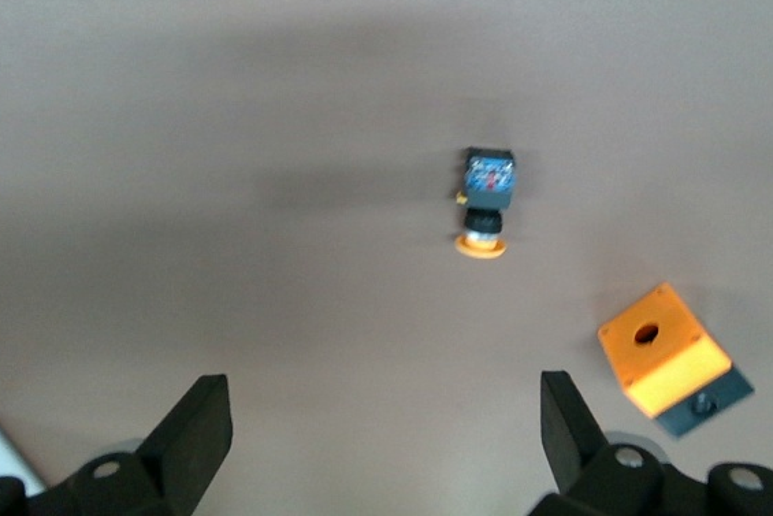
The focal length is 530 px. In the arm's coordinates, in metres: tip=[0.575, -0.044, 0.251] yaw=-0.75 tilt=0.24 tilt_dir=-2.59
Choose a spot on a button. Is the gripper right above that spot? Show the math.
Button: pixel (485, 203)
Going straight down, the gripper lands at: (424, 154)
Offset right in the picture ≈ 0.046 m
Offset up in the picture ≈ -0.029 m
Picture right, in the arm's axes = (cos(yaw), sin(yaw)) = (cos(-0.75), sin(-0.75)) = (0.732, -0.682)
Picture up, in the arm's axes = (-sin(yaw), cos(yaw)) = (0.682, 0.732)
Move = offset right × picture right + offset up × picture up = 0.046 × (0.732, -0.682) + (-0.029) × (0.682, 0.732) = (0.014, -0.053) m
Target = tip + move = (0.575, -0.044) + (0.014, -0.053) = (0.589, -0.097) m
Length of the move = √(0.014² + (-0.053)²) = 0.055 m
Lined up (within 0.02 m)? 0.055 ≥ 0.02, so no
